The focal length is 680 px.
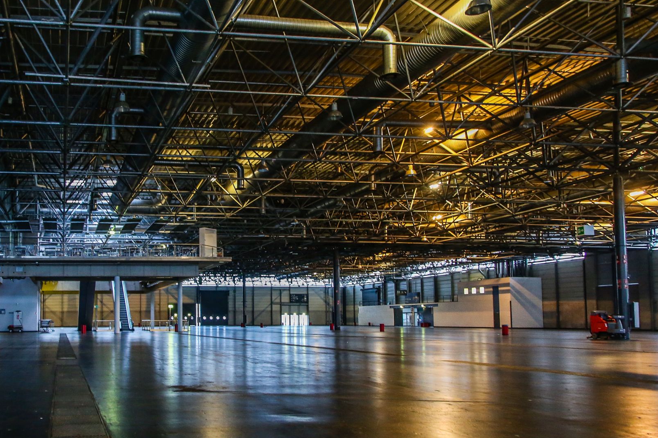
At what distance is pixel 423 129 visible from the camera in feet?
111

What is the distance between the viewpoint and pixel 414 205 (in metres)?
50.3

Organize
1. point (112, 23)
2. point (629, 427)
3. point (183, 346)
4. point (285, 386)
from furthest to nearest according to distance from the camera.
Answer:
1. point (183, 346)
2. point (112, 23)
3. point (285, 386)
4. point (629, 427)

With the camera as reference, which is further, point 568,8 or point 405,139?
point 405,139

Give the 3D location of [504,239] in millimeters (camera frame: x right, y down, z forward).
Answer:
(15205, 1745, 60350)

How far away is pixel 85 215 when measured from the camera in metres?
50.3

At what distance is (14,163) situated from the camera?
127ft

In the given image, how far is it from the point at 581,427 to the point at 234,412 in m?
4.55

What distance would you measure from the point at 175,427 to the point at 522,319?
66.1 metres

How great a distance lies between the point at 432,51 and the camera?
795 inches

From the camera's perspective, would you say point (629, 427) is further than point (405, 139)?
No

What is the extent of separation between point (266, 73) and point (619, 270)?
70.8 feet

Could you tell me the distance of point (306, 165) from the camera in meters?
37.9

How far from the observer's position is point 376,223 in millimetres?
54739

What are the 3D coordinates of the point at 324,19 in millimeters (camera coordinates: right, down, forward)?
(-154, -6242, 21209)

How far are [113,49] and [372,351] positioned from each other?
14467mm

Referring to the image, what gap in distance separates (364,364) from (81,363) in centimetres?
804

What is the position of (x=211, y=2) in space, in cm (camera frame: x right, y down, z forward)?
(-280, -518, 1608)

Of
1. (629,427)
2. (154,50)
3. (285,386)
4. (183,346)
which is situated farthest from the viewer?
(183,346)

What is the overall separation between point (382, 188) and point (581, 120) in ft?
45.4

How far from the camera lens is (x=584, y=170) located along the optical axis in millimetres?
36890

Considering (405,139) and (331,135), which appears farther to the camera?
(405,139)

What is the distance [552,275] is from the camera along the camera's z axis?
73.6 metres
